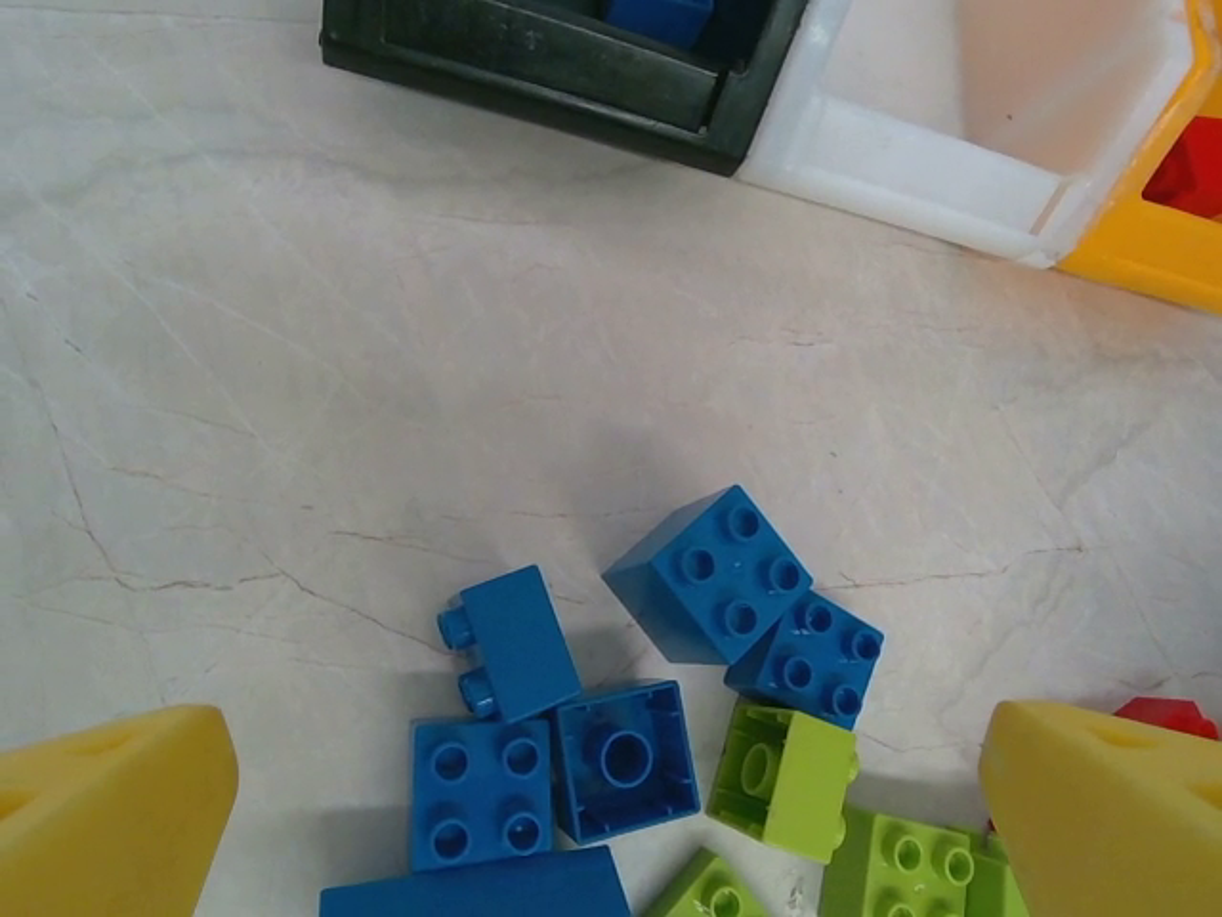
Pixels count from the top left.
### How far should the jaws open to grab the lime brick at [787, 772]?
3.6 cm or so.

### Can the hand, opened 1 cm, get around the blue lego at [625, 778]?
no

